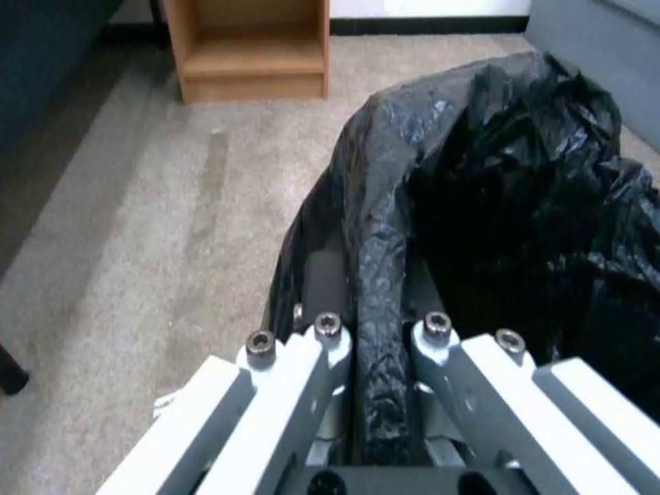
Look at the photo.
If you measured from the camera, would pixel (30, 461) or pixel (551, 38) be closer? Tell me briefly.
The closer one is pixel (30, 461).

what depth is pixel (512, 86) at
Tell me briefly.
It's roughly 5.9 inches from the lens.

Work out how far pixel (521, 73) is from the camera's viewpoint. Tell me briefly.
Looks like 6.0 inches.

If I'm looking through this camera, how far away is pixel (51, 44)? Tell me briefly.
Pixel (51, 44) sits about 22.0 inches away.

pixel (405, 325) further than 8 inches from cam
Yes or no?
No.

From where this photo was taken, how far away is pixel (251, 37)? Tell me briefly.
40.4 inches or so.

